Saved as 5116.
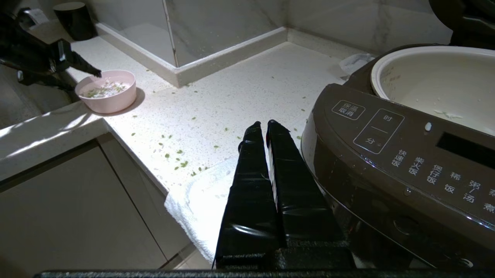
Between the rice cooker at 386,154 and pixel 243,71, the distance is 53.2 centimetres.
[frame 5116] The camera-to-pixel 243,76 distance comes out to 63.9 centimetres.
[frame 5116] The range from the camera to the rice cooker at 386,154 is 17.2 centimetres.
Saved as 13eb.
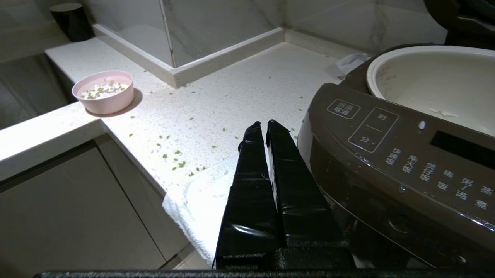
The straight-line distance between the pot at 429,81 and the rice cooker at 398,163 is 28.2 centimetres.
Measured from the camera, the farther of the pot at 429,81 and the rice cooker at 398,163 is the pot.
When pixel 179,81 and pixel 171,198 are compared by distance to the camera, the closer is pixel 171,198.
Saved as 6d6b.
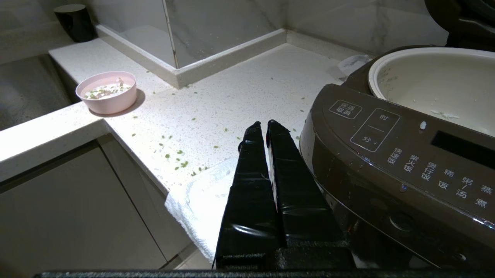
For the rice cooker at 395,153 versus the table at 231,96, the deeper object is the table.
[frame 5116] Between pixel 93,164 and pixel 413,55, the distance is 64.6 centimetres.
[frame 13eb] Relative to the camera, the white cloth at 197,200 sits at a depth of 36.2 centimetres.
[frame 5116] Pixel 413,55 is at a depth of 34.3 centimetres.
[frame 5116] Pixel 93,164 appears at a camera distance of 56.8 centimetres.
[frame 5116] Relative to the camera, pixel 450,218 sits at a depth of 14.0 centimetres.
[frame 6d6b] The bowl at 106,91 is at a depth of 54.4 centimetres.
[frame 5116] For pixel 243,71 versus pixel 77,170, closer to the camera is pixel 77,170.
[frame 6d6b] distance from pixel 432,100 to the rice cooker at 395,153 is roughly 28.8 centimetres
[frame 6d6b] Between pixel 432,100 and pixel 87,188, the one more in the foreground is pixel 432,100.
